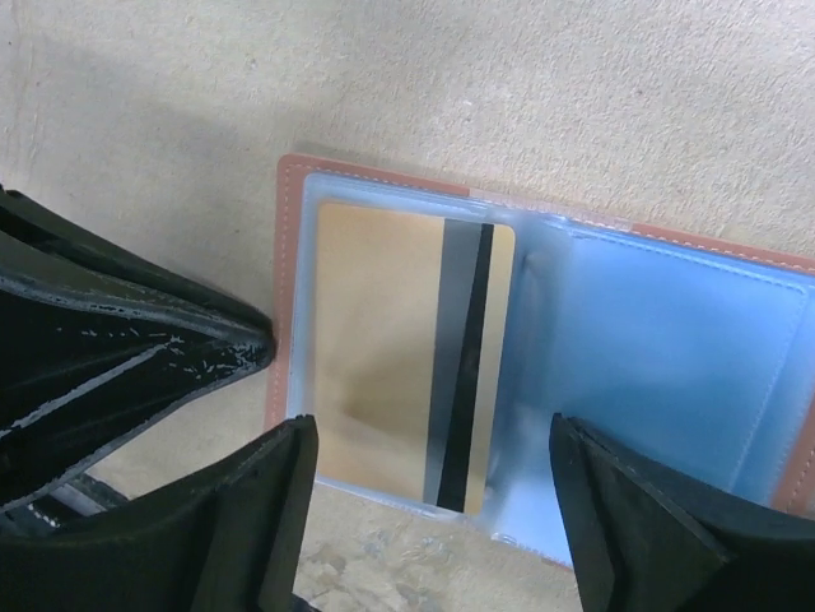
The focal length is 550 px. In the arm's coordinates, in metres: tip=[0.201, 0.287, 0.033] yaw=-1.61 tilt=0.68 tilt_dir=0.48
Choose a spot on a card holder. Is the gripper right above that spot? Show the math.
Card holder: pixel (669, 338)
Spot straight below the gripper: (447, 399)
Offset right in the picture ≈ 0.057 m
Offset up in the picture ≈ 0.021 m
Picture right, in the arm's axes = (cos(yaw), sin(yaw)) = (cos(-1.61), sin(-1.61)) = (-0.039, -0.999)
Picture up, in the arm's axes = (-sin(yaw), cos(yaw)) = (0.999, -0.039)
Move = offset right × picture right + offset up × picture up = 0.057 × (-0.039, -0.999) + 0.021 × (0.999, -0.039) = (0.019, -0.058) m
Target = tip + move = (0.201, 0.287) + (0.019, -0.058) = (0.220, 0.229) m
Length of the move = √(0.019² + (-0.058)²) = 0.061 m
Lined up (within 0.02 m)? 0.061 ≥ 0.02, so no
